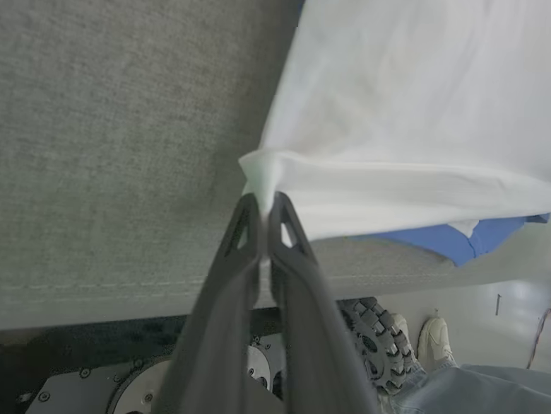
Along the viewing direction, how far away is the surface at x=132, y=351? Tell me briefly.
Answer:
Somewhere near 32.2 cm.
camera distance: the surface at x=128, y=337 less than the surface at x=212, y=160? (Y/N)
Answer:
N
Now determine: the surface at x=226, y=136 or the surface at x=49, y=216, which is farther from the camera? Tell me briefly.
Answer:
The surface at x=226, y=136 is more distant.
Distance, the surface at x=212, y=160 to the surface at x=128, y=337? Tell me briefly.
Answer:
Roughly 26.9 cm in a straight line.
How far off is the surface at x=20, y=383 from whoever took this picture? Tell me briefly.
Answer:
Estimated at 24.7 cm.
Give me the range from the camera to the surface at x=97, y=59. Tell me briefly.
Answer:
Roughly 9.4 cm.
